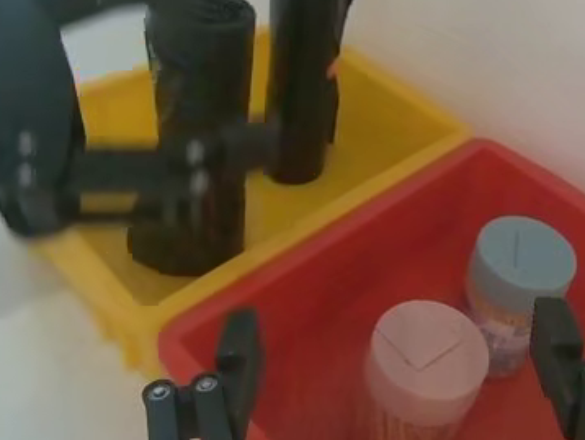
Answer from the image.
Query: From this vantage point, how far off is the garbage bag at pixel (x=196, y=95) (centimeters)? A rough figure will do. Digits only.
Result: 30
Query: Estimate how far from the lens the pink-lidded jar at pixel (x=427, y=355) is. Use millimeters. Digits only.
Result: 257
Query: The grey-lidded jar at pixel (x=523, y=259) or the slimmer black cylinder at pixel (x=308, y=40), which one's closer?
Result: grey-lidded jar
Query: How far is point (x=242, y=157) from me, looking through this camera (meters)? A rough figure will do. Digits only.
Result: 0.17
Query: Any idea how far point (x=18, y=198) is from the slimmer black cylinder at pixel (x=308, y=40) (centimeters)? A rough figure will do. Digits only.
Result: 25
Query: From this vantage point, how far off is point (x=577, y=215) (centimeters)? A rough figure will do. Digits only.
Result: 35
